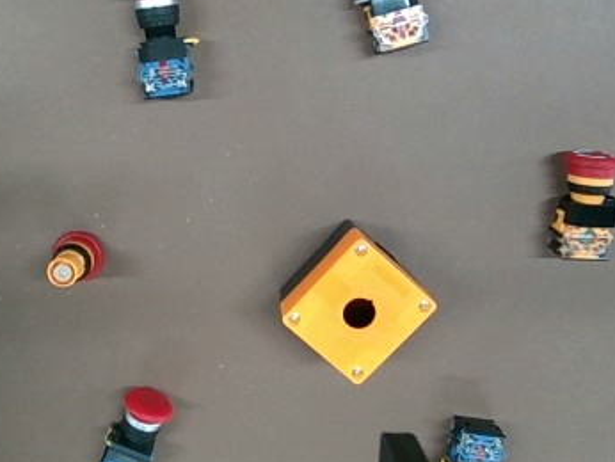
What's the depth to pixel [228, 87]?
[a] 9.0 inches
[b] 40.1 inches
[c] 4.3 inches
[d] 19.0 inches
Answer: d
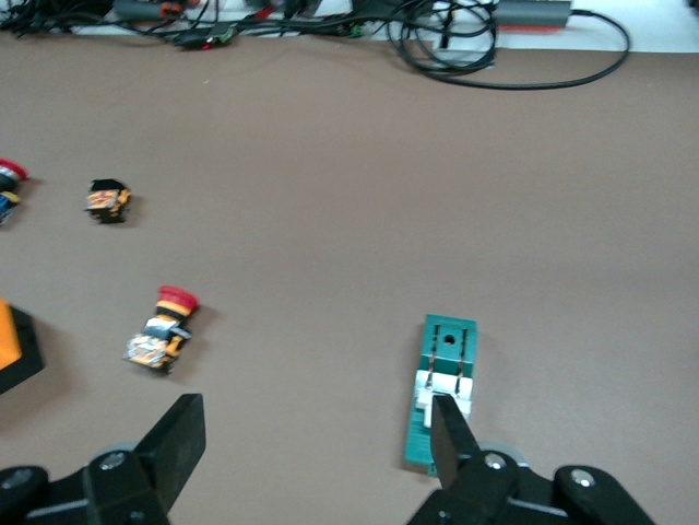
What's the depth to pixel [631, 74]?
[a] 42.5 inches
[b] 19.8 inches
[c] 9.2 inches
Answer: b
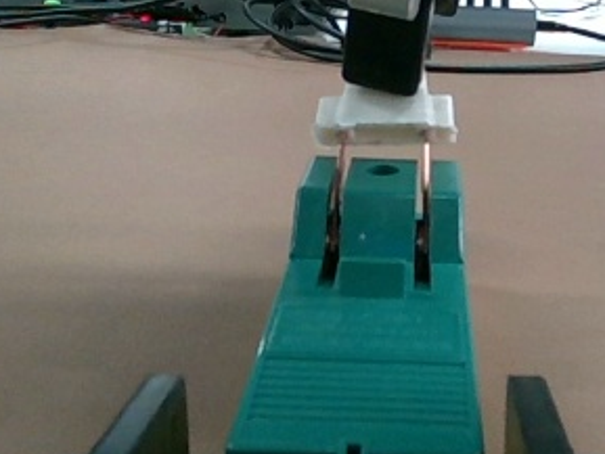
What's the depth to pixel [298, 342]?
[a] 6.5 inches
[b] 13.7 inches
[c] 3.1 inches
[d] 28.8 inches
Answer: a
